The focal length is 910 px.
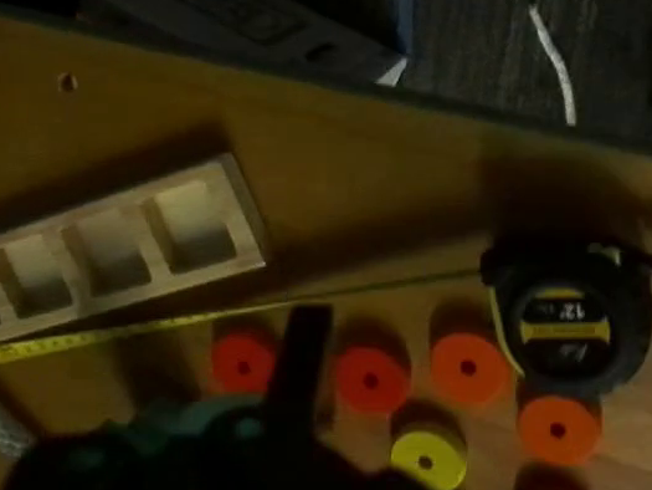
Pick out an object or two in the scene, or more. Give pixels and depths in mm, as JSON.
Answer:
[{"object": "black tape measure", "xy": [571, 318], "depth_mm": 353}]

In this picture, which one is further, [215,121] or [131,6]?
[131,6]

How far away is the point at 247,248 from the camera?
431mm

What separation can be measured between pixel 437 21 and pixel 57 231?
0.977 metres

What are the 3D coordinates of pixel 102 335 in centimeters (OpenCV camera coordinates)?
(-11.7, 4.8, 50.0)

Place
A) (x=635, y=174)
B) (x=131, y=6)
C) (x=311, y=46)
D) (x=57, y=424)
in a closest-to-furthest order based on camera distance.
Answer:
(x=635, y=174) → (x=57, y=424) → (x=131, y=6) → (x=311, y=46)

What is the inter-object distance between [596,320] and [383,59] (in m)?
1.015

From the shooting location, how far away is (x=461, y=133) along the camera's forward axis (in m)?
0.381

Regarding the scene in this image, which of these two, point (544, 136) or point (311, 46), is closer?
point (544, 136)

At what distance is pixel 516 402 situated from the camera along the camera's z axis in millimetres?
415

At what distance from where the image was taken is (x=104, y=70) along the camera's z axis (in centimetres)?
44.1

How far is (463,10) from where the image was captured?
132.2cm

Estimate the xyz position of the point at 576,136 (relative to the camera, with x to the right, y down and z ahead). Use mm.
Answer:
(103, -45, 364)

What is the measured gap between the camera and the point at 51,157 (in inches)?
18.59

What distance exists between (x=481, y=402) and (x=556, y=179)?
110 mm

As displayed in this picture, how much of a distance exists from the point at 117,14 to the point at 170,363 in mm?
719

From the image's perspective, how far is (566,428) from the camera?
1.311 feet

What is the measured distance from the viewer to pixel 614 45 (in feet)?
4.144
